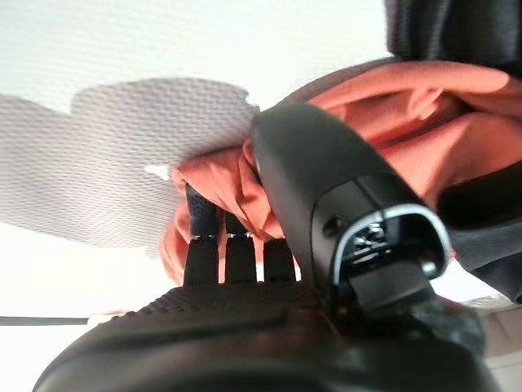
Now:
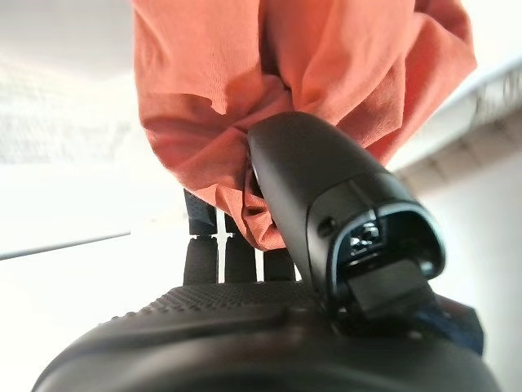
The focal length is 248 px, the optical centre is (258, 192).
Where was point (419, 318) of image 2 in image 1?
on the gripper
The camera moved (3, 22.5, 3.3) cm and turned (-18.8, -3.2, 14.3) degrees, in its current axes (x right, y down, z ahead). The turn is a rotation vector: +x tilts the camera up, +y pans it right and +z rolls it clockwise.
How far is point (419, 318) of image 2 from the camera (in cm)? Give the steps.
In image 1: it moves with the camera, so can't triangulate
Depth ≈ 4.8 cm
